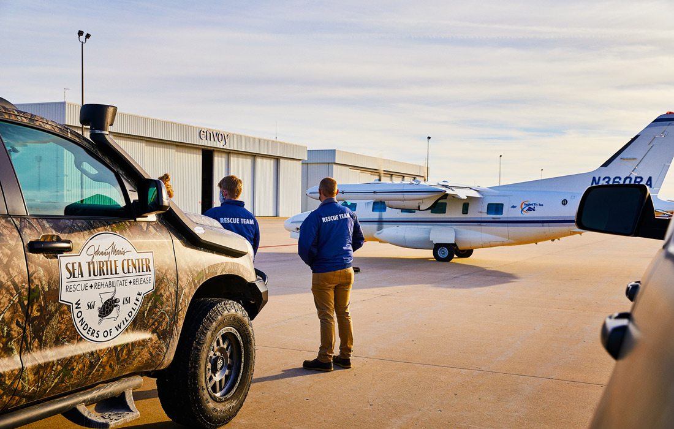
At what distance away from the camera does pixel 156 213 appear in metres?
4.36

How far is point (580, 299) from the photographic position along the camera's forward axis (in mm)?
11688

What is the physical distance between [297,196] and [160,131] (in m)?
18.8

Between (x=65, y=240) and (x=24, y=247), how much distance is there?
0.28m

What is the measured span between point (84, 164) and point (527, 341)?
19.6ft

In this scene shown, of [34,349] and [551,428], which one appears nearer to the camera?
[34,349]

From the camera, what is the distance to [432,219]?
2030 centimetres

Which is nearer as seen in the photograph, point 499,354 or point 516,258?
point 499,354

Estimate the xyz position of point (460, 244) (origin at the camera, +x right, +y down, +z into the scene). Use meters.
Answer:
(3.81, 0.94, 19.58)

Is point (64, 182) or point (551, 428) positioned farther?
point (551, 428)

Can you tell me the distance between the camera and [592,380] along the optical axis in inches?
248

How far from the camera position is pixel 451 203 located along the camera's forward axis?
20047 mm

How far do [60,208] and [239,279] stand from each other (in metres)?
1.95

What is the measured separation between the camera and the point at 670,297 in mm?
1138

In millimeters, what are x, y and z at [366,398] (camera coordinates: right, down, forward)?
(265, 1634, 5645)

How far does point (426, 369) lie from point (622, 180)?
42.7 ft

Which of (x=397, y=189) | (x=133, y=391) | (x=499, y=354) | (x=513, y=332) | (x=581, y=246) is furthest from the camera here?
(x=581, y=246)

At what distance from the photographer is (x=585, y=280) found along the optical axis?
14.8m

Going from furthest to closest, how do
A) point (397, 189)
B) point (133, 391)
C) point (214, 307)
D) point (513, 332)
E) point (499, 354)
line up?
point (397, 189)
point (513, 332)
point (499, 354)
point (133, 391)
point (214, 307)

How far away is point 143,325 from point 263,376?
2352 millimetres

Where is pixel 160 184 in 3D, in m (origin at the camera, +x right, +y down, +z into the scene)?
(-1.14, -0.19, 4.11)

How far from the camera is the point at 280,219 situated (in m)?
53.7

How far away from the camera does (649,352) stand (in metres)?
1.15
